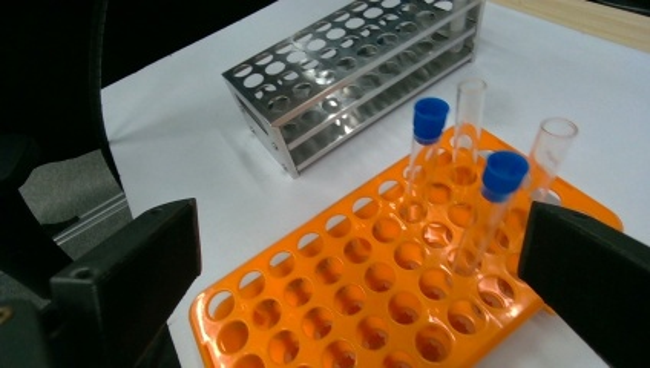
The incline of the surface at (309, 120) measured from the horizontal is 11 deg.
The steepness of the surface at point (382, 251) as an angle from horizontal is 2 deg.
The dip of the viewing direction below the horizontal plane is 52 deg.
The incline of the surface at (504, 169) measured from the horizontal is 6 deg.
